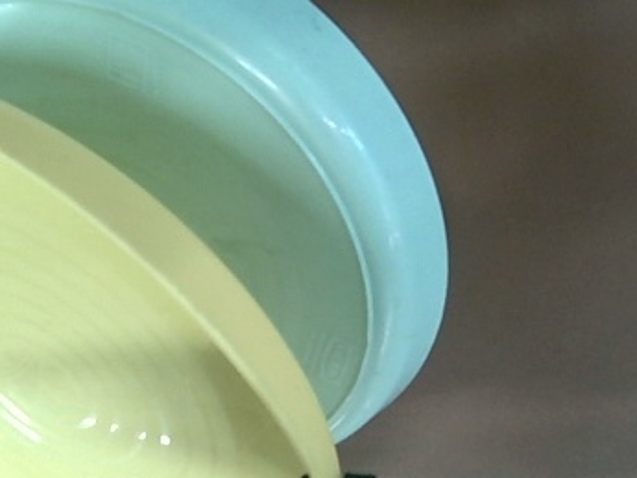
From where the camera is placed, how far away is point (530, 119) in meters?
0.169

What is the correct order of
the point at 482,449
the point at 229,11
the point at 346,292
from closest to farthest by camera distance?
the point at 229,11 < the point at 346,292 < the point at 482,449

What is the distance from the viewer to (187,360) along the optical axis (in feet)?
0.521

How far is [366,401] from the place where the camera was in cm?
19.6

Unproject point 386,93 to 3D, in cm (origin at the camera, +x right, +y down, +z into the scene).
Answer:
(1.6, -3.4, 16.9)

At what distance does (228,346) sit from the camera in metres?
0.124

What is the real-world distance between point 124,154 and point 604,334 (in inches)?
5.27

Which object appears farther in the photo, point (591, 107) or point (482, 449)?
point (482, 449)

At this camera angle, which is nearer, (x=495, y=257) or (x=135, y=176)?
(x=135, y=176)

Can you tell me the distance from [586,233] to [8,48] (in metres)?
0.143

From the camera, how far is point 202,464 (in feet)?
0.579

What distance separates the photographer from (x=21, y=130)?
0.409 feet

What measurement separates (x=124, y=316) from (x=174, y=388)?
0.069ft

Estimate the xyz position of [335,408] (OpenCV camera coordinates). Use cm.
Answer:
(0.5, 4.6, 19.2)

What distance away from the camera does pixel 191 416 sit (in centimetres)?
16.9

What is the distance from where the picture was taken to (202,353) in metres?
0.155

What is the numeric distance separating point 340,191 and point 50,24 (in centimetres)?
7.1

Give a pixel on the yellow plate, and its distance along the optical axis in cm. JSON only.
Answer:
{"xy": [32, 364], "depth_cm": 18.0}
